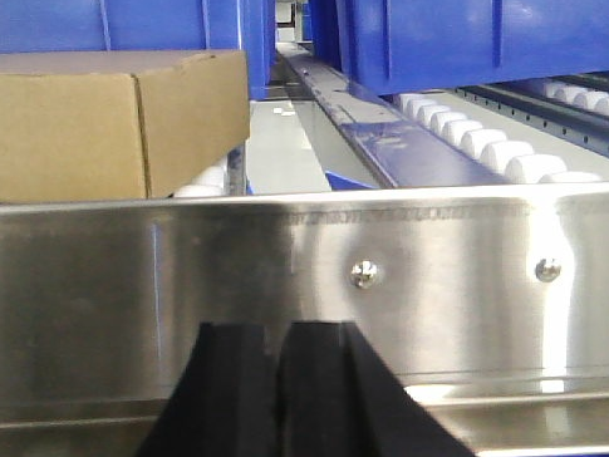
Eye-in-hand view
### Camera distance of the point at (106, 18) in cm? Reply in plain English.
The point at (106, 18) lies at roughly 38.9 centimetres from the camera.

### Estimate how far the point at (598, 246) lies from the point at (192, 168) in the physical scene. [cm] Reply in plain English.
The actual distance between the point at (192, 168) and the point at (598, 246) is close to 17.3 centimetres.

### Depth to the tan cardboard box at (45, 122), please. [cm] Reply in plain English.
The camera is separated from the tan cardboard box at (45, 122) by 22.9 centimetres.

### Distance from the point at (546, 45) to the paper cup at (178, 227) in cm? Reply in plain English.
This photo doesn't show any paper cup.

